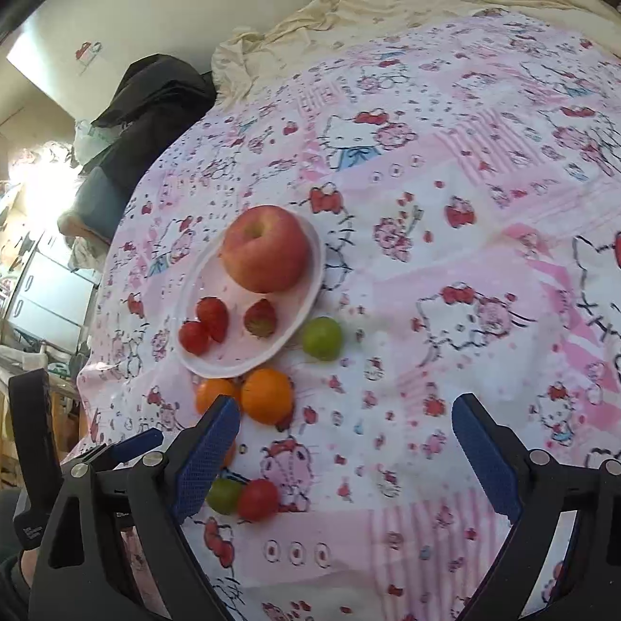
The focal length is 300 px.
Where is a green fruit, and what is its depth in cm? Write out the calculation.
Location: (321, 335)
Endpoints: (322, 316), (322, 360)
Size in the image = 360 - 316 = 44 px
Actual size: about 3.3 cm
Distance from the camera = focal length * actual size / size in the image = 300 * 3.3 / 44 = 22.5 cm
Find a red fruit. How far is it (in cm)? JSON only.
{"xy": [212, 313], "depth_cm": 28.2}
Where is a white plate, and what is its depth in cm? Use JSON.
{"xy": [241, 352], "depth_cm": 27.3}
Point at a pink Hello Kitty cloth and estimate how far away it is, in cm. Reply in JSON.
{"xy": [525, 219], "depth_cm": 18.9}
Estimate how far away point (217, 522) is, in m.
0.191
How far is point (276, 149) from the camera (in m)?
0.398
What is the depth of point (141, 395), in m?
0.286
